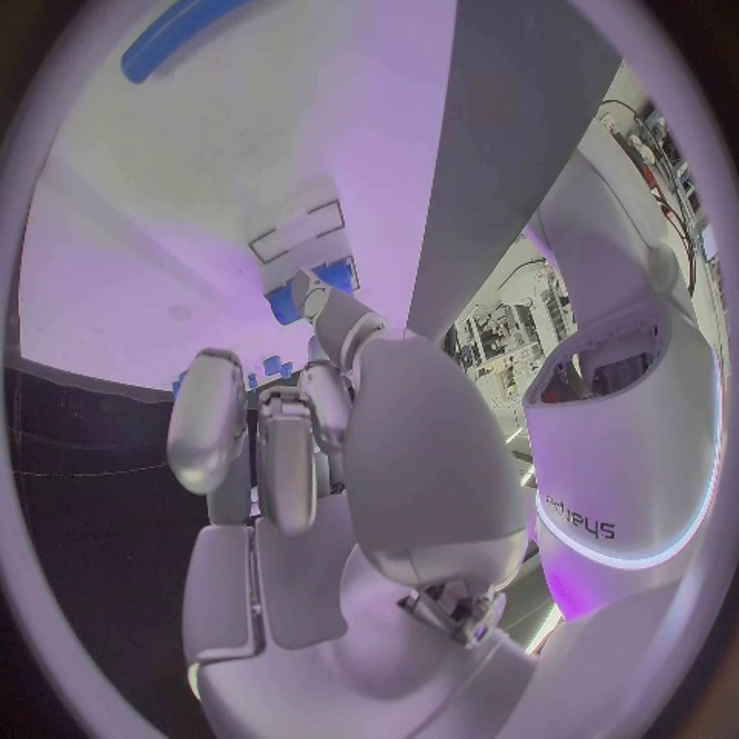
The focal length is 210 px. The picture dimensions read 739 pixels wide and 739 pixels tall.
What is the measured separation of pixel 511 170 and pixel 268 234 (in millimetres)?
184

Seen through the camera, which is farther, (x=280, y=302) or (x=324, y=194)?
(x=280, y=302)

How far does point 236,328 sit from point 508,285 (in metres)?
2.54

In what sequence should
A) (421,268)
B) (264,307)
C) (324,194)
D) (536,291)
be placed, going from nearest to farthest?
1. (324,194)
2. (264,307)
3. (421,268)
4. (536,291)

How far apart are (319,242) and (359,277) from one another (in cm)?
7.2

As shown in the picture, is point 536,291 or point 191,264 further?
point 536,291

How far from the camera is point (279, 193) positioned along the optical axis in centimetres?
9.1

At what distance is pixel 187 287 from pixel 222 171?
0.266 ft

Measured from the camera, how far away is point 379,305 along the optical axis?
24.9 cm

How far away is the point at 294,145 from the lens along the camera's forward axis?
2.85 inches

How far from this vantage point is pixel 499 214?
154 mm

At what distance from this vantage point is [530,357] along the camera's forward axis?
2233 millimetres

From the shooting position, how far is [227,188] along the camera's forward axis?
0.247 ft

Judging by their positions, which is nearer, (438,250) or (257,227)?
(257,227)

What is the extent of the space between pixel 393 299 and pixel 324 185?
0.531 ft

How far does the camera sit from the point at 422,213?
137 millimetres

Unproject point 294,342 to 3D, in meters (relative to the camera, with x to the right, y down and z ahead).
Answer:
(-0.086, -0.027, 0.256)

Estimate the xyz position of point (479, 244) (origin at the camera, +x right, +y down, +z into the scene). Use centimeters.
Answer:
(13.1, -11.1, 19.2)

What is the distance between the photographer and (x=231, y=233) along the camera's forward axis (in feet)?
0.32

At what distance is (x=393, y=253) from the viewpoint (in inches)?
6.70

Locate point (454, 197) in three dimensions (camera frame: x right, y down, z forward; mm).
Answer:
(72, -105, 128)

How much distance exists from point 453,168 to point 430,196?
0.02 m

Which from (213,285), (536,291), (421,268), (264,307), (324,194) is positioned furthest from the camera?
(536,291)
